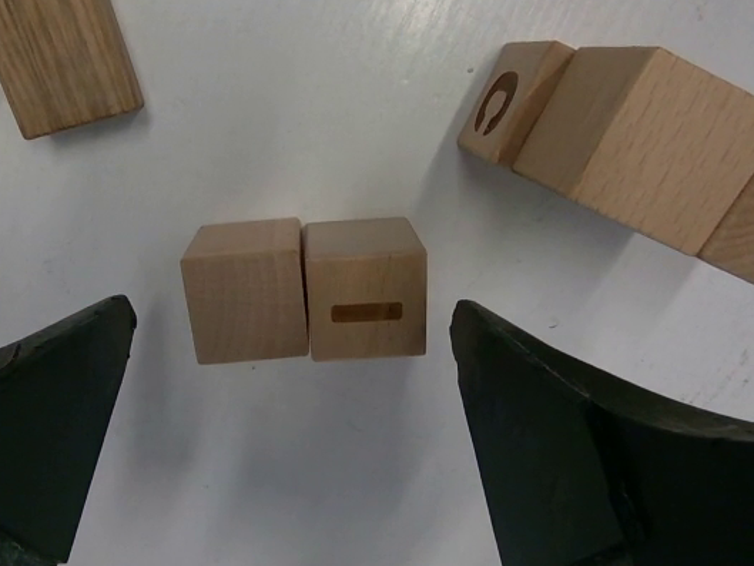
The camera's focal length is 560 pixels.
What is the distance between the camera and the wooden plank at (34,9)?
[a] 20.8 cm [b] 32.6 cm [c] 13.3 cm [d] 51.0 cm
c
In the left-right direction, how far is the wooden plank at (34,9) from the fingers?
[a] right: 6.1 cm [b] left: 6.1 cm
b
